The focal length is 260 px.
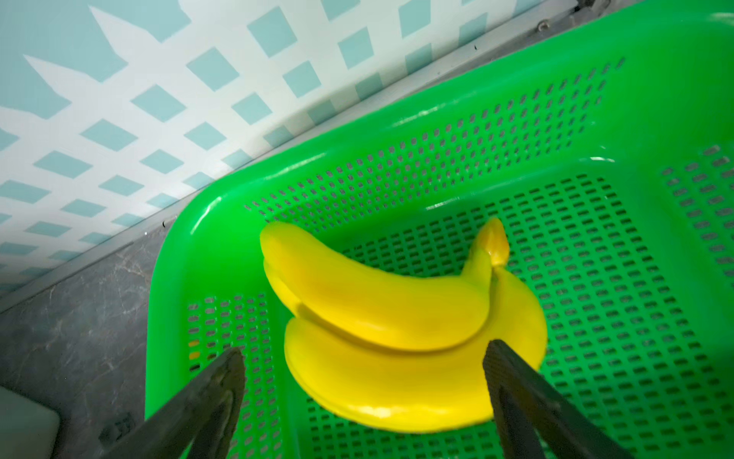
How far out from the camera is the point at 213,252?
0.189m

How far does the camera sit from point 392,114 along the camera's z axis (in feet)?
0.507

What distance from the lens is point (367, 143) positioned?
0.159 m

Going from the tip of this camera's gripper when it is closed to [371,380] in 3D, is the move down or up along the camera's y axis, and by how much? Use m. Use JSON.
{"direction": "down", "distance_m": 0.023}

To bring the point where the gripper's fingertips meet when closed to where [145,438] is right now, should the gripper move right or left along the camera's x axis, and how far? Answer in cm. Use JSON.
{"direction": "left", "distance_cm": 5.1}

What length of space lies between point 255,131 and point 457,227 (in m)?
0.247

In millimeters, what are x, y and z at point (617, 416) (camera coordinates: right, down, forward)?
(163, 115, 164)

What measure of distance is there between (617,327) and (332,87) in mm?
313

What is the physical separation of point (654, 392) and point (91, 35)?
1.441 ft

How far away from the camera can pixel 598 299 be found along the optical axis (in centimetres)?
17.8

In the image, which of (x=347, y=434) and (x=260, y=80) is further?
(x=260, y=80)

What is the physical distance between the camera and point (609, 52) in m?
0.138

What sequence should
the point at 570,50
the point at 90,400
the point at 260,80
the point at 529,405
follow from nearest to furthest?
the point at 529,405
the point at 570,50
the point at 260,80
the point at 90,400

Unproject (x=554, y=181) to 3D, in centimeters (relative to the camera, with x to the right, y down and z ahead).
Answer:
(15.3, -3.0, 20.3)

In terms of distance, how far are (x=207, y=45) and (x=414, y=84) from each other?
20.6 cm

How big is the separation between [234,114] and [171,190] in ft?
0.483

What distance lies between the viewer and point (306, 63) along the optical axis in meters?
0.253

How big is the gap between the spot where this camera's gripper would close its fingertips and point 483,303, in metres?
0.079

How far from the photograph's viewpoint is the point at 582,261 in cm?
18.5

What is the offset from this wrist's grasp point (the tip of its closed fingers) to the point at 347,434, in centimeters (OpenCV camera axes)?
(-1.1, 10.4, 10.5)

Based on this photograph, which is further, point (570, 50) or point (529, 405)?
point (570, 50)

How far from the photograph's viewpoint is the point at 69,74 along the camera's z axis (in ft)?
0.646

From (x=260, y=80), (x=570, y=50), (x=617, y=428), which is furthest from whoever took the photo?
(x=260, y=80)

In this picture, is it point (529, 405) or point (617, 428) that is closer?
point (529, 405)

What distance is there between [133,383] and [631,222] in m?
0.475

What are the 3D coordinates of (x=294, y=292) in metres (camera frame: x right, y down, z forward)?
(-0.040, 0.039, 0.153)

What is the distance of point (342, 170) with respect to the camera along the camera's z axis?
0.172 metres
